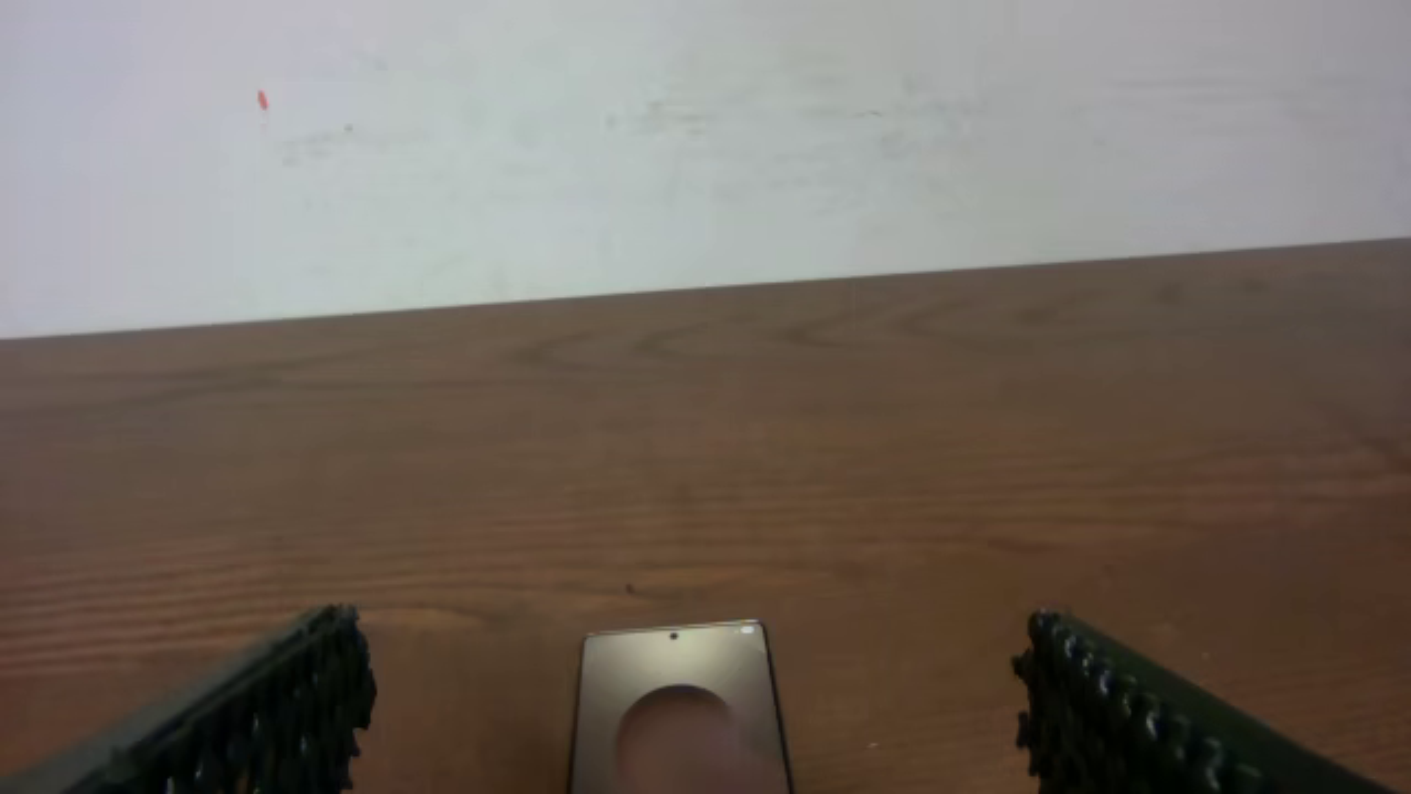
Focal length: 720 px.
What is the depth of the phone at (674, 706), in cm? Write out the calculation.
Real span ≈ 7.6 cm
Endpoints: (578, 706), (777, 706)
Span in pixels = 777 − 578 = 199 px
Distance from the camera = focal length × real span ÷ span in pixels = 720 × 7.6 ÷ 199 = 27.5 cm
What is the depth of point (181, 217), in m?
0.525
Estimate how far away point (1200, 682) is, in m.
0.282
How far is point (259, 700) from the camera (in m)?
0.072
